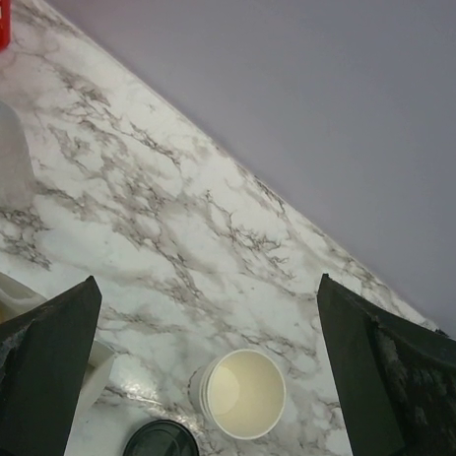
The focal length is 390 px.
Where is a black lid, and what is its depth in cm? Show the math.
Position in the image: (162, 447)
Edge pixels: (126, 446), (196, 446)
Size in the image = 196 - 126 = 70 px
Physical size ≈ 8.5 cm
Distance from the camera = focal length · physical size / size in the image = 390 · 8.5 / 70 = 47.4 cm
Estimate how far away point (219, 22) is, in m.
0.488
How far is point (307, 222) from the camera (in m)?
0.675
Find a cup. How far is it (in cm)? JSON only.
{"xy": [238, 391], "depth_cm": 50.7}
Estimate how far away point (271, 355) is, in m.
0.573
